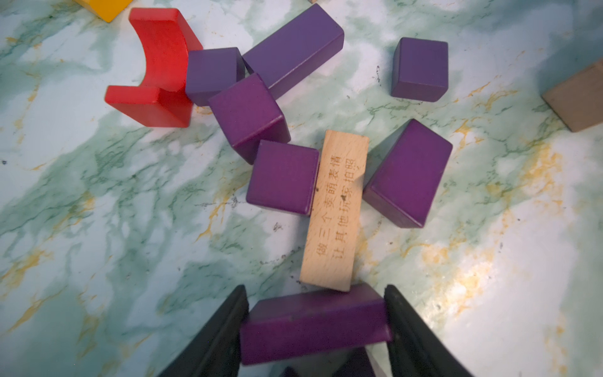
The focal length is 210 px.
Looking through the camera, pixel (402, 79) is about 127 millimetres away.
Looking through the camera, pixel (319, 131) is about 135 millimetres away.
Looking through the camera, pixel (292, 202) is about 98 millimetres away.
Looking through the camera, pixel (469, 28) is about 151 millimetres away.
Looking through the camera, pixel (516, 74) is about 142 millimetres away.
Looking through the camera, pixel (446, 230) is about 120 millimetres away.
